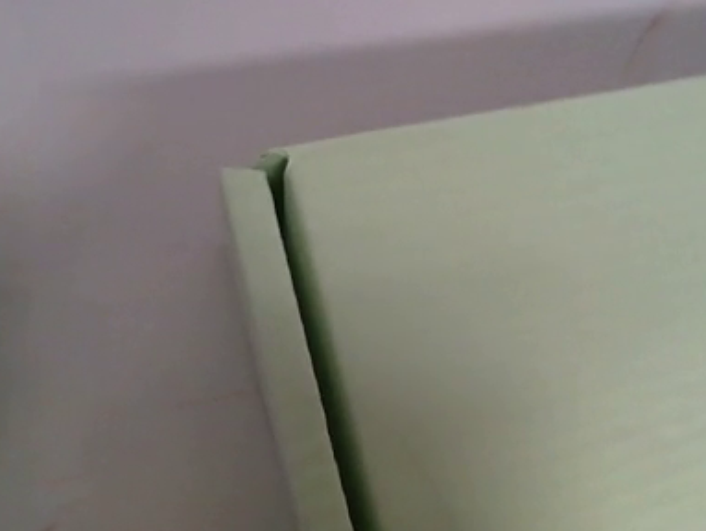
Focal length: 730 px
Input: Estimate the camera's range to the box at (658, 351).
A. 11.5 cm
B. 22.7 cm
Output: A
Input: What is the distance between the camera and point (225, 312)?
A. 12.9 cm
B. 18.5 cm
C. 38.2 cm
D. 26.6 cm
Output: A
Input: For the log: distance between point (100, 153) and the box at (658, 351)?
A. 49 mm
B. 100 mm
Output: B
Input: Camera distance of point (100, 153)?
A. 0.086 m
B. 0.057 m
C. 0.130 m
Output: C
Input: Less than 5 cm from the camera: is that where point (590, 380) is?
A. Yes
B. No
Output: B
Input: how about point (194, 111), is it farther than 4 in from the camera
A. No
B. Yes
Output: B
